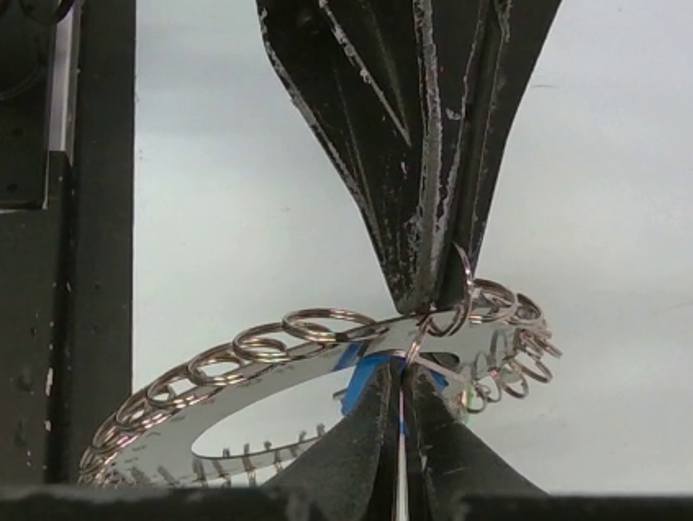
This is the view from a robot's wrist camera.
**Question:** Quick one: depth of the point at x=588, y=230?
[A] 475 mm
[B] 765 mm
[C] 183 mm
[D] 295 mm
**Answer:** A

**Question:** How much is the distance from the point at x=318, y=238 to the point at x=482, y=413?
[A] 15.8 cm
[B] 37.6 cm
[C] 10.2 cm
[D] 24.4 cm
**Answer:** A

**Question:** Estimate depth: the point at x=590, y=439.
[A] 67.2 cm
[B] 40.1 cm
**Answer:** B

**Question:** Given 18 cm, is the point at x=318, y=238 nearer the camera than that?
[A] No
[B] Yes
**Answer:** A

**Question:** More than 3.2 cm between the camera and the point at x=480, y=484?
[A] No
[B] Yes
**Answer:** B

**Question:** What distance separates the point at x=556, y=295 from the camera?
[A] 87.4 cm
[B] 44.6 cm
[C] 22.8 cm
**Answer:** B

